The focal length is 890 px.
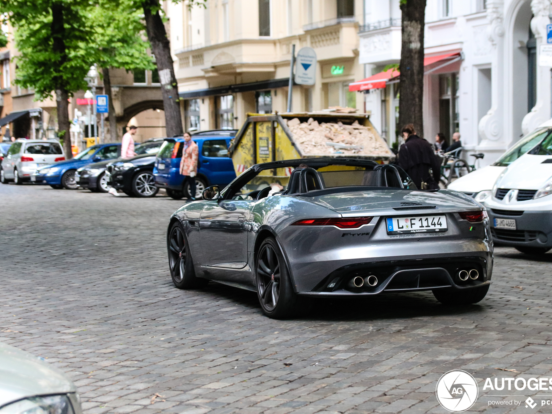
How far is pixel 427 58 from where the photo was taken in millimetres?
28860

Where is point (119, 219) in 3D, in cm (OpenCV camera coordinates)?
(-316, 26, 1802)

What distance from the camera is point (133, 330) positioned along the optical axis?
7003mm

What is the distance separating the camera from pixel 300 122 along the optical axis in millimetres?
17716

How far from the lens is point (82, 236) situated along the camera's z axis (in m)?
14.9

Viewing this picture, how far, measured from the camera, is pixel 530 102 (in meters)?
26.0

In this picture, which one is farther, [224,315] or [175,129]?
[175,129]

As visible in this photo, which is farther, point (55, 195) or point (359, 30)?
point (359, 30)

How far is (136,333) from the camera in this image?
687 centimetres

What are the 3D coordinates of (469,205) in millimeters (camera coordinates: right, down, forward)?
(1530, -12, 7057)

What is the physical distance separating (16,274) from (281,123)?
795 centimetres

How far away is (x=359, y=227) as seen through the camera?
664 cm

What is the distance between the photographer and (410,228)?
6740 millimetres

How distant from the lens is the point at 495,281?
924 cm

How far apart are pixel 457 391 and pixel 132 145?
24.0m

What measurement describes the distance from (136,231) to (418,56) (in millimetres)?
6469

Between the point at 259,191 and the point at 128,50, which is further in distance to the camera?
the point at 128,50

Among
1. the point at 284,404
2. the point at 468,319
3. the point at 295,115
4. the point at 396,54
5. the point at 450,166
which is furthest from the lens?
the point at 396,54

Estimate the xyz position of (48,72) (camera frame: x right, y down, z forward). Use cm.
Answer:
(-1019, -604, 4010)

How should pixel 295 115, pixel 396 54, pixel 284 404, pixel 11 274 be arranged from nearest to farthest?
1. pixel 284 404
2. pixel 11 274
3. pixel 295 115
4. pixel 396 54

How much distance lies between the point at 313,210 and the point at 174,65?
149 ft

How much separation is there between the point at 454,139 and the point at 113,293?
773 inches

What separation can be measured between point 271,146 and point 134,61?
1455 inches
